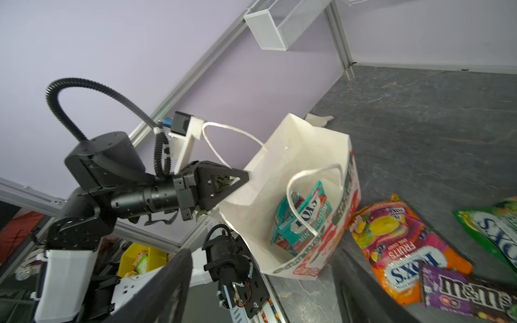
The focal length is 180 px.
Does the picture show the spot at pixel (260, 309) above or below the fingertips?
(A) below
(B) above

A

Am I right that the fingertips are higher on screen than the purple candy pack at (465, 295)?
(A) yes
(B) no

A

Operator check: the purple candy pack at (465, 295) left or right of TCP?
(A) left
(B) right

B

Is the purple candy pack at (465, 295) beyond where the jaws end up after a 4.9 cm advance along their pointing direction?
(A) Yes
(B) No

A

